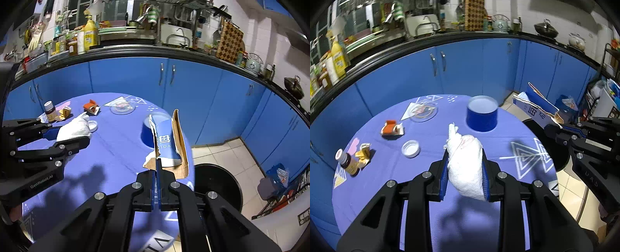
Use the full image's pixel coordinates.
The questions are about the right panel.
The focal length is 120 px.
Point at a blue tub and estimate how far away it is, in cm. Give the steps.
Pixel: (482, 114)
Opposite edges: (467, 113), (497, 114)
Size in the image = sqrt((497 - 467)^2 + (114 - 113)^2) = 30 px
Real size: about 6.7 cm
Depth = focal length * real size / size in the image = 120 * 6.7 / 30 = 26.8 cm
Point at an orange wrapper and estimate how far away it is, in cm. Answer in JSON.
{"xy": [391, 128], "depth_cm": 25.3}
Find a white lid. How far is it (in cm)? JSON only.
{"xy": [411, 148], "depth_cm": 23.8}
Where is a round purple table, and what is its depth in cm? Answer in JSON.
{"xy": [371, 184], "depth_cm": 17.7}
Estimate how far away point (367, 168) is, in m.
0.204
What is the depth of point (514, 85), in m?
1.414
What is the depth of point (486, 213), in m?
0.149
